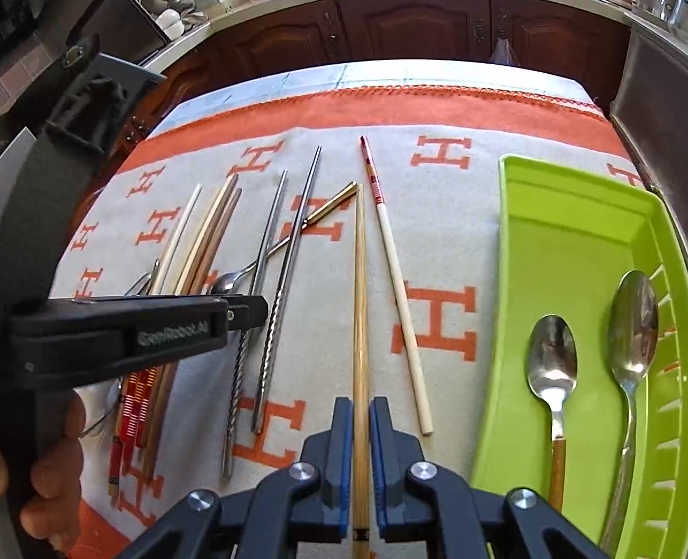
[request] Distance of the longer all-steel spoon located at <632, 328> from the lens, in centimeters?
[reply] roughly 11.9 cm
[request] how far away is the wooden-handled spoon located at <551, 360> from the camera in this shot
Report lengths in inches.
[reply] roughly 5.2 in
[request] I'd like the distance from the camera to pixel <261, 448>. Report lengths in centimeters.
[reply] roughly 15.6 cm
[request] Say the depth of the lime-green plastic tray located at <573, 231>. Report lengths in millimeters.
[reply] roughly 181 mm
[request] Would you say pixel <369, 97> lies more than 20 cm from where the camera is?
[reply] yes
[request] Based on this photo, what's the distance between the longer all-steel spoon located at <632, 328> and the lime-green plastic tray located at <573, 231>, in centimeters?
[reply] roughly 8.4 cm
